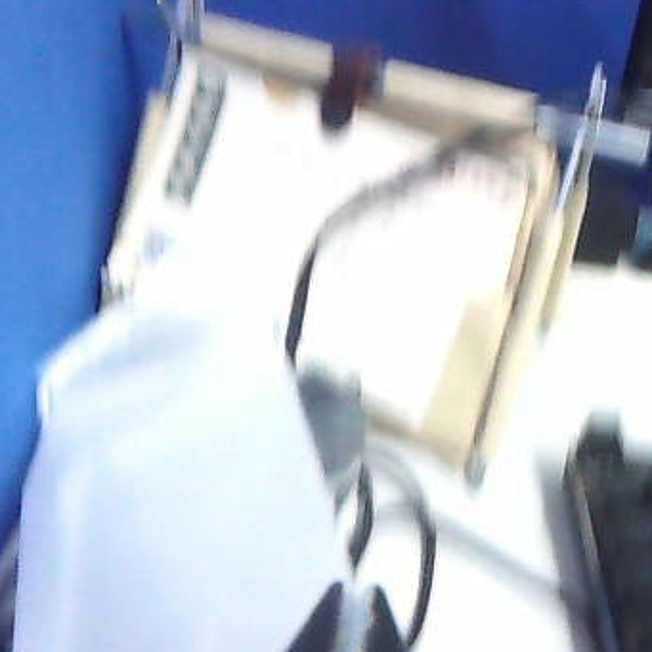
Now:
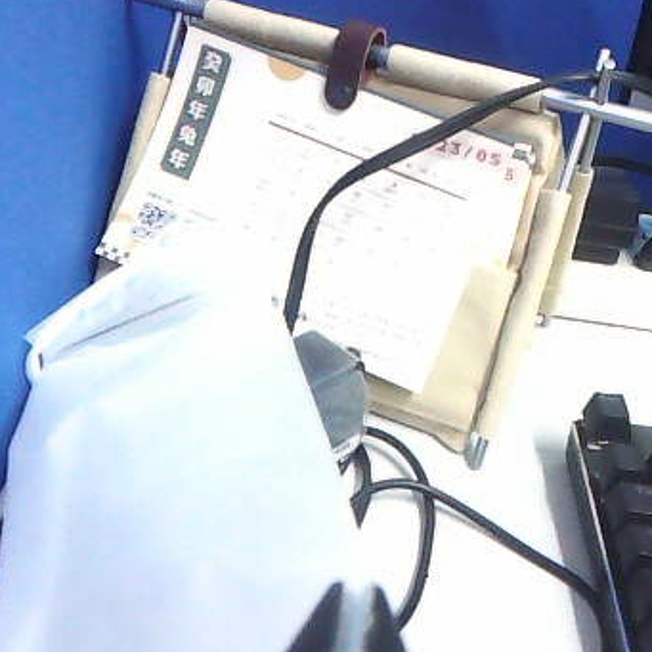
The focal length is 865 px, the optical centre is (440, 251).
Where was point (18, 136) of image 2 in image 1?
[18, 181]
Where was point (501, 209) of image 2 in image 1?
[498, 228]
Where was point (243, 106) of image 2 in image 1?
[241, 127]
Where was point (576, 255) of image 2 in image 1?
[576, 258]
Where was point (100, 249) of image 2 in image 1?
[105, 278]
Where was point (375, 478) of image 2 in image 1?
[377, 502]
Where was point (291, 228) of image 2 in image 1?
[291, 252]
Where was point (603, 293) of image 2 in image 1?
[602, 298]
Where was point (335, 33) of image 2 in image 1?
[331, 54]
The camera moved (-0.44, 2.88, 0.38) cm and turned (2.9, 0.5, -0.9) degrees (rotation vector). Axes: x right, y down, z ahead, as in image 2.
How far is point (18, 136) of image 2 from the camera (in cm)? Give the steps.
In image 1: (18, 181)
Lens distortion: small
Without the rotation = (18, 181) rotated by (-2.9, -0.5, 0.9) degrees = (11, 218)
Shift in y = 218 - 136 = 82 px
Pixels from centre = 218 - 251 = -33 px
Depth = (focal length * move down - pixels from centre * move ahead) / shift = (865 * 2.88 - (-33) * 0.38) / 82 = (2491.2 - (-12.54)) / 82 = 2503.74 / 82 = 30.5 cm
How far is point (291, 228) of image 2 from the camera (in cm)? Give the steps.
In image 1: (291, 252)
Lens distortion: small
Without the rotation = (291, 252) rotated by (-2.9, -0.5, 0.9) degrees = (283, 293)
Shift in y = 293 - 228 = 65 px
Pixels from centre = 293 - 251 = 42 px
Depth = (focal length * move down - pixels from centre * move ahead) / shift = (865 * 2.88 - 42 * 0.38) / 65 = (2491.2 - 15.96) / 65 = 2475.24 / 65 = 38.1 cm
